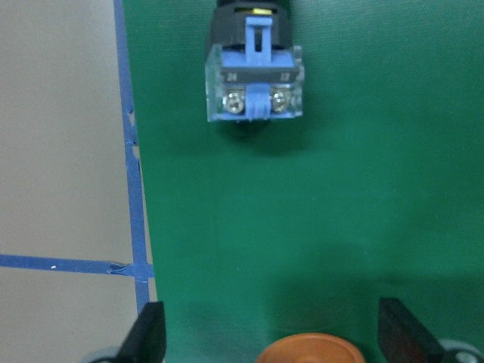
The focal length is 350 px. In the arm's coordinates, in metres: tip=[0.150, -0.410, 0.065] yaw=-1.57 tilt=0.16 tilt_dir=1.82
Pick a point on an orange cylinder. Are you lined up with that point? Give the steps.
Orange cylinder: pixel (305, 349)
Spot straight below the gripper: (270, 305)
Offset right in the picture ~ 0.017 m
Offset up in the picture ~ -0.019 m
Picture right, in the arm's axes = (cos(yaw), sin(yaw)) = (cos(-1.57), sin(-1.57)) = (0.001, -1.000)
Picture up, in the arm's axes = (-sin(yaw), cos(yaw)) = (1.000, 0.001)
Move = offset right * picture right + offset up * picture up = 0.017 * (0.001, -1.000) + (-0.019) * (1.000, 0.001) = (-0.019, -0.017) m
New position = tip + move = (0.150, -0.410) + (-0.019, -0.017) = (0.131, -0.427) m
Distance to move = sqrt((-0.019)**2 + (-0.017)**2) = 0.025 m
Lined up (within 0.02 m)? 0.025 >= 0.02, so no
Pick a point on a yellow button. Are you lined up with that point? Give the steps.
Yellow button: pixel (254, 72)
Spot straight below the gripper: (270, 305)
Offset right in the picture ~ -0.003 m
Offset up in the picture ~ 0.103 m
Picture right, in the arm's axes = (cos(yaw), sin(yaw)) = (cos(-1.57), sin(-1.57)) = (0.001, -1.000)
Picture up, in the arm's axes = (-sin(yaw), cos(yaw)) = (1.000, 0.001)
Move = offset right * picture right + offset up * picture up = -0.003 * (0.001, -1.000) + 0.103 * (1.000, 0.001) = (0.103, 0.003) m
New position = tip + move = (0.150, -0.410) + (0.103, 0.003) = (0.253, -0.407) m
Distance to move = sqrt(0.103**2 + 0.003**2) = 0.103 m
Lined up (within 0.02 m)? 0.103 >= 0.02, so no
